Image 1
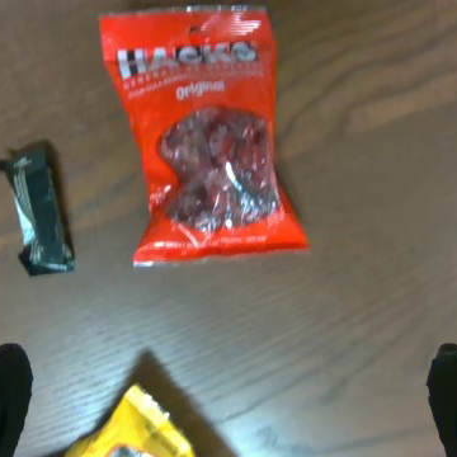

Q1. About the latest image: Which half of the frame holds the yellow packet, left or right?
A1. left

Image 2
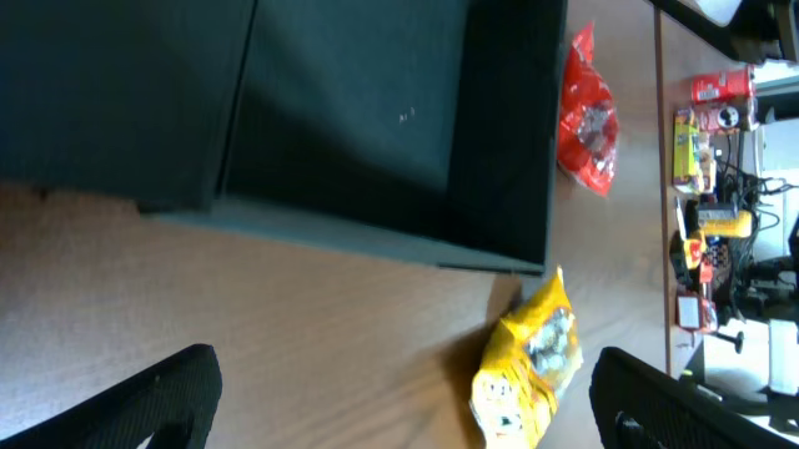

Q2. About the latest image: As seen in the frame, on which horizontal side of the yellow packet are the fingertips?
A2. left

